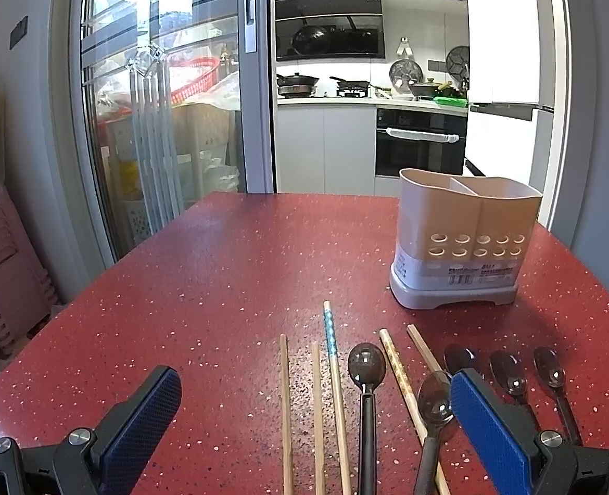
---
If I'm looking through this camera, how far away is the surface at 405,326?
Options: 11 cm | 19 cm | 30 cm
30 cm
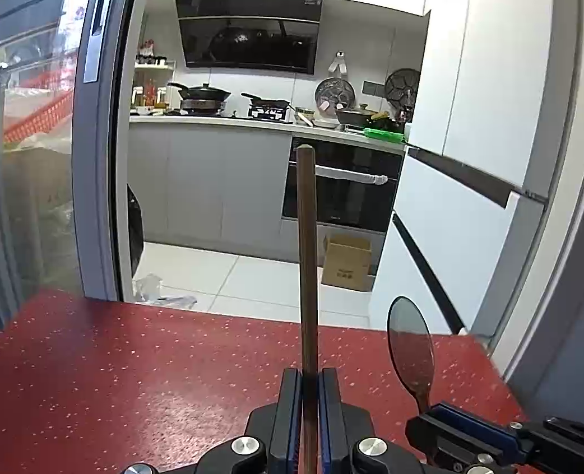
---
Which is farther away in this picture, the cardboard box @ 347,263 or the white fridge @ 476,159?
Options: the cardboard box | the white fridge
the cardboard box
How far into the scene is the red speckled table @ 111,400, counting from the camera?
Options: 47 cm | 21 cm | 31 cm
31 cm
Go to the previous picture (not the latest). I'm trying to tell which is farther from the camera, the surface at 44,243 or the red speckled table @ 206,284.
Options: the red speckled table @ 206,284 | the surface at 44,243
the surface at 44,243
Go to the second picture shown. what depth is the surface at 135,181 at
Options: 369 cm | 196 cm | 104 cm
196 cm
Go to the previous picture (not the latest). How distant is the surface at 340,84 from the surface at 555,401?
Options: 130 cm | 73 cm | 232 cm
232 cm
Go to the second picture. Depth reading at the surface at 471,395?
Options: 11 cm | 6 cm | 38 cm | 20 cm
38 cm
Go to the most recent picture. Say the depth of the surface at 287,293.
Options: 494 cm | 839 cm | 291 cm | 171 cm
171 cm
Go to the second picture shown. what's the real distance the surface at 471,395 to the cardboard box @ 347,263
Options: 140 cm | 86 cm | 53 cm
140 cm
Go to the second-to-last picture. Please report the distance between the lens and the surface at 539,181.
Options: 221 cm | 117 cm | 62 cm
62 cm
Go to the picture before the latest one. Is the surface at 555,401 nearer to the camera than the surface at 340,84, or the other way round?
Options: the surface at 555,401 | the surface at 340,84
the surface at 555,401
